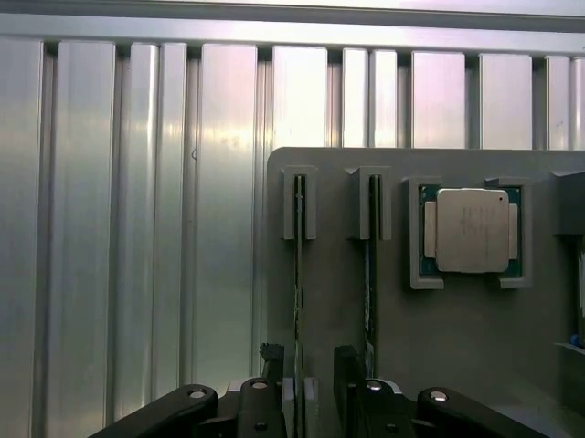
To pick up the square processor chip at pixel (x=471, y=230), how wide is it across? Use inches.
Around 1.5 inches across.

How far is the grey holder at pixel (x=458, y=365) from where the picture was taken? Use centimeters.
Around 19.3 centimeters.

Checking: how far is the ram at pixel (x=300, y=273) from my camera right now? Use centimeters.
17.3 centimeters, roughly.

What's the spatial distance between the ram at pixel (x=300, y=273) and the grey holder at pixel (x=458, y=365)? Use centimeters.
It comes to 10.3 centimeters.

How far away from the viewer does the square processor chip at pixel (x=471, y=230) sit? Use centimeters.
Somewhere near 18.2 centimeters.

